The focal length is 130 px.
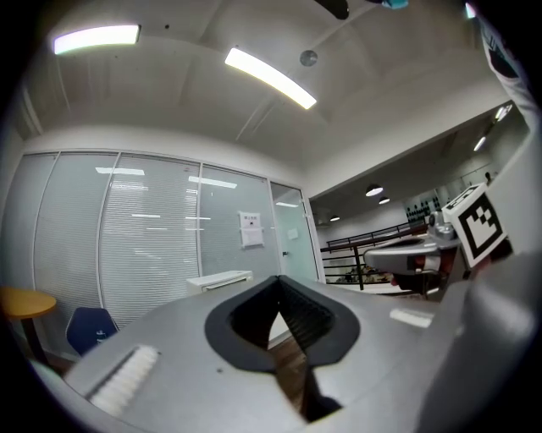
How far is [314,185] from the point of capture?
2641mm

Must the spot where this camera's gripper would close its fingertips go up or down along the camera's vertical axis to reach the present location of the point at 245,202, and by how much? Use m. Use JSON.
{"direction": "up", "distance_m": 0.221}

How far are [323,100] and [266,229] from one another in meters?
2.764

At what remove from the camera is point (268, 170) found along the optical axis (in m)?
2.246

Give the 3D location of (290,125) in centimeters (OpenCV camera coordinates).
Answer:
(39.2, -190.1, 237.5)

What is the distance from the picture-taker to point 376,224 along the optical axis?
471.5 centimetres

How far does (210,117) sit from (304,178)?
2.330 meters

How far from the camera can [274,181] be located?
2.249 m

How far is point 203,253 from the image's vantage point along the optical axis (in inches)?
48.72

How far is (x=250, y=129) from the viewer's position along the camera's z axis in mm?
2145

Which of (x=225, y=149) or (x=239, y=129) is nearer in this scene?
(x=225, y=149)

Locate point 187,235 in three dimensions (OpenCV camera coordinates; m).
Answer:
(-0.884, 0.223, 1.186)

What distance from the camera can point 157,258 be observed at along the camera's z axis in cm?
93.3

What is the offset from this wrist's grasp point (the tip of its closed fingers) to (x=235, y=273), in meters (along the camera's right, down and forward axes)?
(-0.271, 0.382, 0.754)

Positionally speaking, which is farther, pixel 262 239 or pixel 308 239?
pixel 308 239

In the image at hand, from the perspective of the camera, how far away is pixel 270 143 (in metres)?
2.548

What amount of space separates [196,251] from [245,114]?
2375 mm

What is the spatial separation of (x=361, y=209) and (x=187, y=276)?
6212mm

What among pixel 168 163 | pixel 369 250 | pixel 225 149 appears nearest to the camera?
pixel 369 250

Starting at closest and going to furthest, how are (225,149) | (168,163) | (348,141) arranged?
(168,163)
(225,149)
(348,141)

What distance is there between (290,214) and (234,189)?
44.98 inches

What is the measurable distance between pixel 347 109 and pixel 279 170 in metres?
2.000

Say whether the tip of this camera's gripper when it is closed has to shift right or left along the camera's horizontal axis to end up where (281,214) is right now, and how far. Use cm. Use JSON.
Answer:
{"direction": "right", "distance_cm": 16.5}

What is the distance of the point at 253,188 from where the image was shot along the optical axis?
1926mm

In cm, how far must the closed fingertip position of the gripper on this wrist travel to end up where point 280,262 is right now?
179.0

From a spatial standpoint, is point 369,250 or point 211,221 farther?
point 211,221

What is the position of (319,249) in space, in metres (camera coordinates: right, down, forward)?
(0.957, 0.711, 2.395)
